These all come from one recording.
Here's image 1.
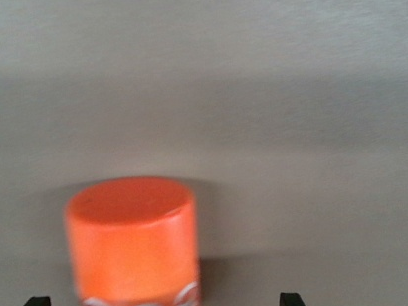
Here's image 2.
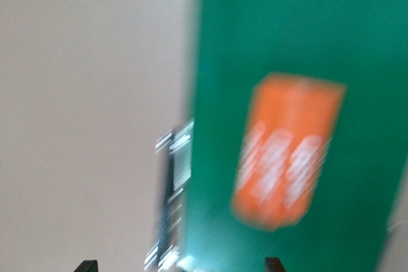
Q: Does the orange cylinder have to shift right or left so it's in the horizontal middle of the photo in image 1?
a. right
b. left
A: a
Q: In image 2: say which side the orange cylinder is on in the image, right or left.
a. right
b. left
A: a
